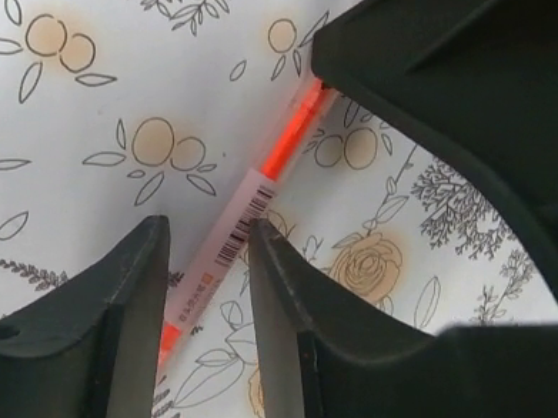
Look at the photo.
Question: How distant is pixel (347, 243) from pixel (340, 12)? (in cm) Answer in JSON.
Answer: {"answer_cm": 7.0}

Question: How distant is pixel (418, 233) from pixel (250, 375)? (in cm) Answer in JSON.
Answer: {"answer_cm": 7.1}

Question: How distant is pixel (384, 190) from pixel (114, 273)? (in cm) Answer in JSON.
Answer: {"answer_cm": 9.9}

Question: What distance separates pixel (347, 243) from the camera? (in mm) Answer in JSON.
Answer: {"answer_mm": 178}

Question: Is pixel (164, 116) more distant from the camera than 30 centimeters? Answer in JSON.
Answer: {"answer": false}

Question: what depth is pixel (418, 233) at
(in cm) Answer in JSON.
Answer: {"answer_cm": 18.7}

